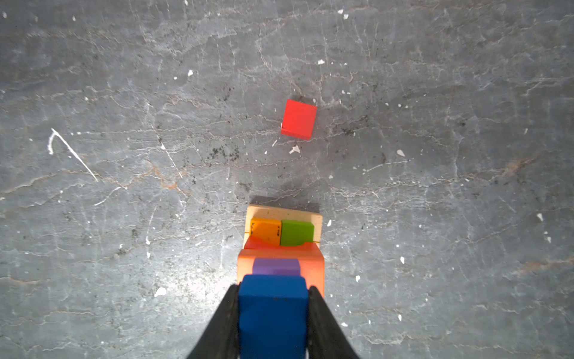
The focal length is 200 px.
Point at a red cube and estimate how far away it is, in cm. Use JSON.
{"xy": [297, 118], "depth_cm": 19.6}
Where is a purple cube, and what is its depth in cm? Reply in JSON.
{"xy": [266, 266], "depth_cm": 11.6}
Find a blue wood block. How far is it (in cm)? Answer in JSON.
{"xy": [273, 297], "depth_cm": 8.3}
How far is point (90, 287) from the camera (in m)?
0.211
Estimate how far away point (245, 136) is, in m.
0.211
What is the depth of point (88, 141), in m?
0.211
